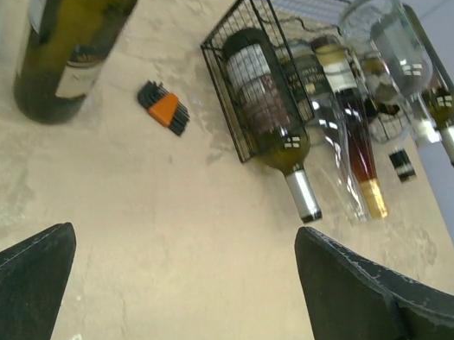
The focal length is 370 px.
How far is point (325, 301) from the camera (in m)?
0.111
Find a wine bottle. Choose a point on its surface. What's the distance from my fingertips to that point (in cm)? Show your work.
Where the fingertips would meet: at (184, 231), depth ≈ 14.8 cm
Wine bottle: at (329, 49), depth ≈ 62.9 cm
Ahead = object depth - fingertip depth = 62.9 - 14.8 = 48.1 cm
Right of the fingertips ≈ 22.1 cm
Down from the fingertips ≈ -22.8 cm
Total distance = √(ahead² + right² + down²) = √(48.1² + 22.1² + (-22.8)²) = 57.6 cm
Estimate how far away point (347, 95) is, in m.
0.618
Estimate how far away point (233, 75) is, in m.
0.539
